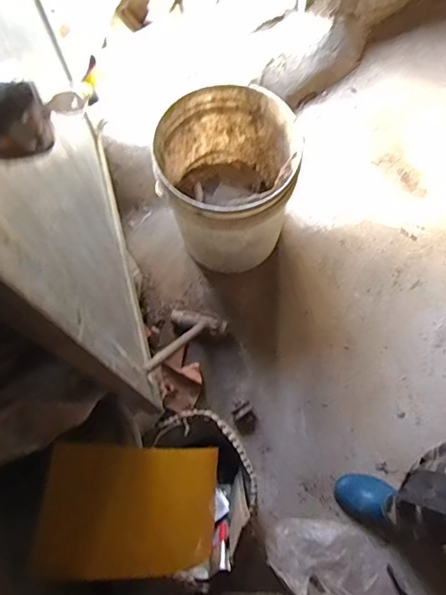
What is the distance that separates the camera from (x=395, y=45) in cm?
145.2

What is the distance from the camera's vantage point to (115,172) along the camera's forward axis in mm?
1234

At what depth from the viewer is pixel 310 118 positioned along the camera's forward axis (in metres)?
1.393

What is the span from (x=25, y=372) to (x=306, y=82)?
1132mm

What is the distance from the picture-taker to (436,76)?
1.423 metres

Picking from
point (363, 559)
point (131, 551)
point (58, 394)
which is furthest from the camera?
point (363, 559)

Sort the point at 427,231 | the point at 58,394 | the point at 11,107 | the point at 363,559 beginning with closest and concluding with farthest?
1. the point at 11,107
2. the point at 58,394
3. the point at 363,559
4. the point at 427,231

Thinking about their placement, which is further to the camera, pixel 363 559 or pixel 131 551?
pixel 363 559

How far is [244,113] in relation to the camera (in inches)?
41.62

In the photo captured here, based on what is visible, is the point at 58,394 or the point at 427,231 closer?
the point at 58,394

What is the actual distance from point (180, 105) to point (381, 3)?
79.9cm

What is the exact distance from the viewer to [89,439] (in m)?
0.742

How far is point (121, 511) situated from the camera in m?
0.799

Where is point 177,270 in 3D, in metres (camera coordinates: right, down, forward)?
(-0.124, -0.073, 1.311)

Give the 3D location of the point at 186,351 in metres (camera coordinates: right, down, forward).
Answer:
(-0.089, 0.132, 1.177)

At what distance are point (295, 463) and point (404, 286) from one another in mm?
516

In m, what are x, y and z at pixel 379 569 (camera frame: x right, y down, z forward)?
(0.310, 0.538, 0.936)

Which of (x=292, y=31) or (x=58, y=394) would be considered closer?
(x=58, y=394)

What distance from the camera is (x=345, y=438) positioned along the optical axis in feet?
3.657

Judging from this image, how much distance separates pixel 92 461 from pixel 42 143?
590 mm

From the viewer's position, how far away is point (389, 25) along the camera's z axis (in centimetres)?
156.3

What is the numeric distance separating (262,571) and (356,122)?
1196mm

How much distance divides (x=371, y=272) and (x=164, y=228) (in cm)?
56.2
